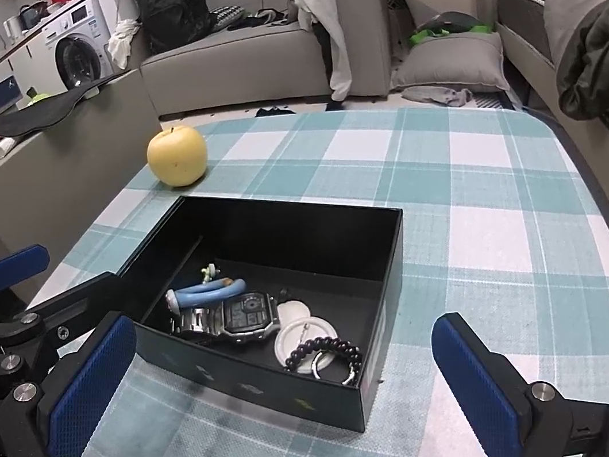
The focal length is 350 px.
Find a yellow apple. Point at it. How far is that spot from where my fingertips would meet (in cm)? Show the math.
Where the fingertips would meet: at (289, 310), depth ≈ 12.9 cm
Yellow apple: at (177, 152), depth ≈ 39.6 cm
Ahead = object depth − fingertip depth = 39.6 − 12.9 = 26.7 cm
Right of the fingertips ≈ -12.8 cm
Down from the fingertips ≈ -10.6 cm
Distance = √(ahead² + right² + down²) = √(26.7² + (-12.8)² + (-10.6)²) = 31.4 cm
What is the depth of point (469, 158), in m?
0.354
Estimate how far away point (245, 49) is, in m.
1.326
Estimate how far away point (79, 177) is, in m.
0.455
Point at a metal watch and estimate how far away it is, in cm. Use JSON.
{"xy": [245, 318], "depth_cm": 23.9}
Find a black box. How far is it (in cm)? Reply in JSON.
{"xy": [337, 258], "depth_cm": 25.6}
